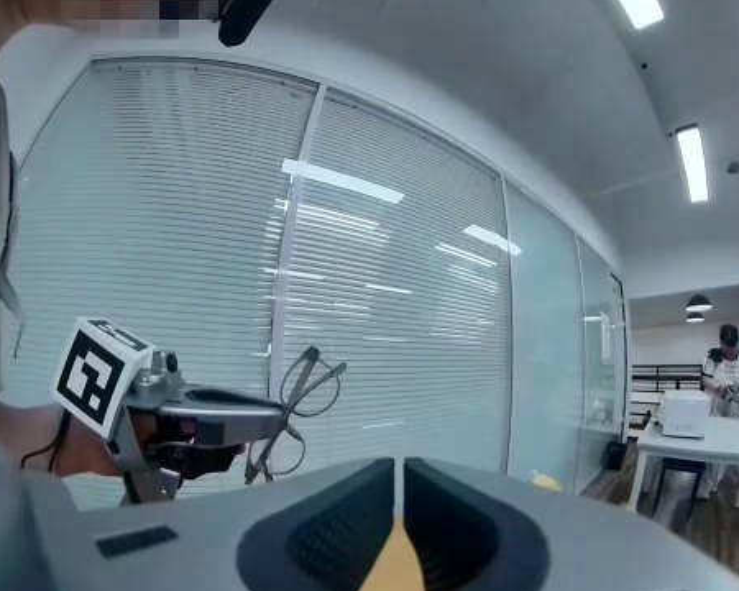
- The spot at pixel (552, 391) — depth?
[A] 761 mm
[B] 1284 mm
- [B]
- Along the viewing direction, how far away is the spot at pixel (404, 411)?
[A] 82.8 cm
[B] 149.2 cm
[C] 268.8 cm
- [A]
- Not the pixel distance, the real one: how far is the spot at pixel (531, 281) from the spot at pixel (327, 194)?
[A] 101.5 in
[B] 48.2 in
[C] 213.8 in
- [B]
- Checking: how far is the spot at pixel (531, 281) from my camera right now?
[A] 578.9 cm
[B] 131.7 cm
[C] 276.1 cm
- [B]
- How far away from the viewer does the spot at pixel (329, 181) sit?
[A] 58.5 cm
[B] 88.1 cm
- [B]
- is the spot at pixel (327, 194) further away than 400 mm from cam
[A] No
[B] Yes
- [B]
